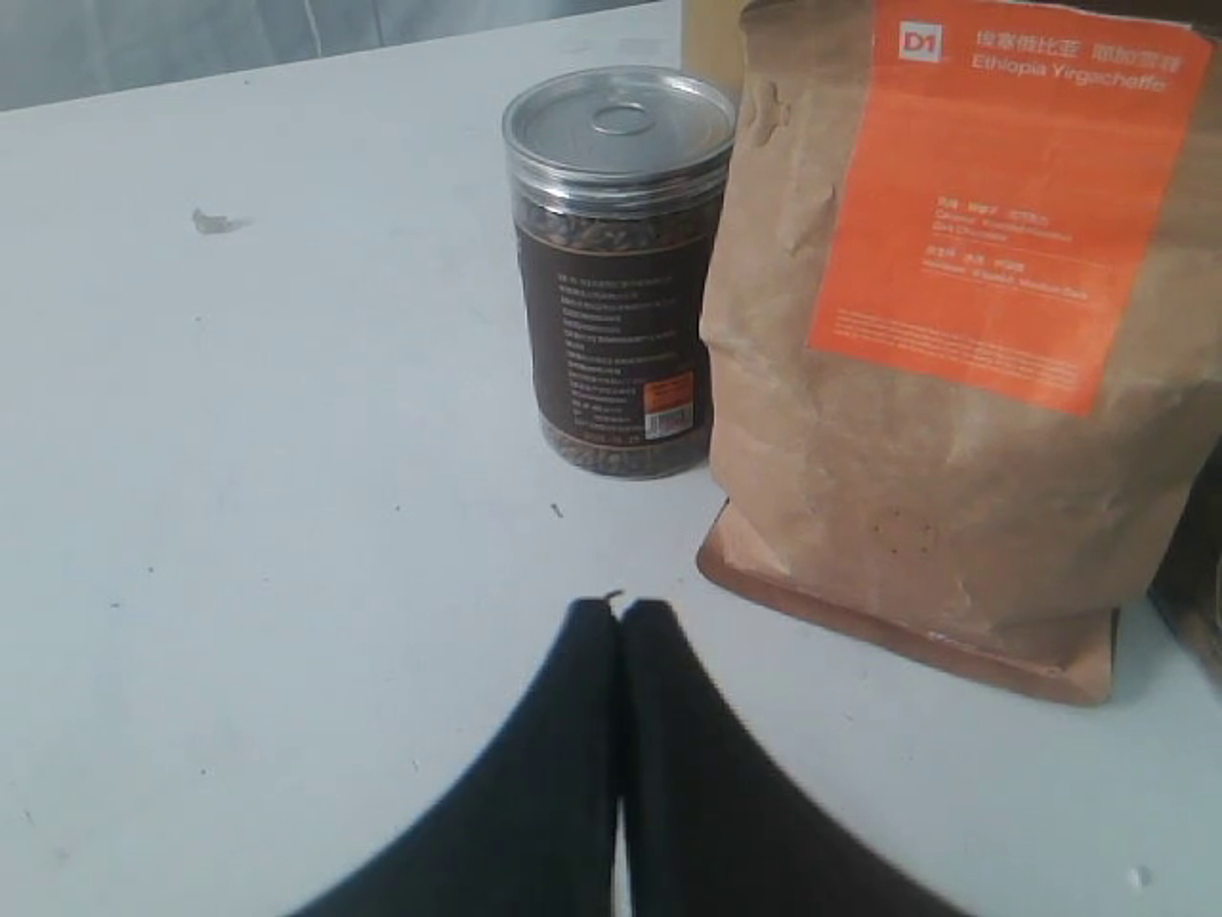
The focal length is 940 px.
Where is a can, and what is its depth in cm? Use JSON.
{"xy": [617, 148], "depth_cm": 27.3}
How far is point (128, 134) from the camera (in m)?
0.594
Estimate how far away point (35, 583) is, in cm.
30.8
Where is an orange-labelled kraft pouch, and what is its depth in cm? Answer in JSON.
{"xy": [965, 300], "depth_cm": 21.4}
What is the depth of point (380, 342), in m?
0.403
